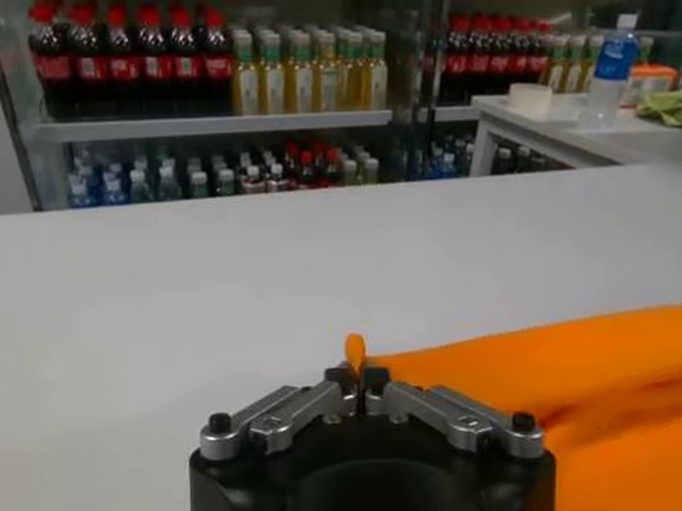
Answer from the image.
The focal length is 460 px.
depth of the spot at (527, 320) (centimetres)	36
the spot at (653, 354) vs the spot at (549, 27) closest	spot at (653, 354)
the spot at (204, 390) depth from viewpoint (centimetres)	27
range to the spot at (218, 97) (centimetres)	116
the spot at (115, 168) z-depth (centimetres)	126
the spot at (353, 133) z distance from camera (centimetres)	151
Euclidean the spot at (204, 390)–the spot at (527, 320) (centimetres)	24
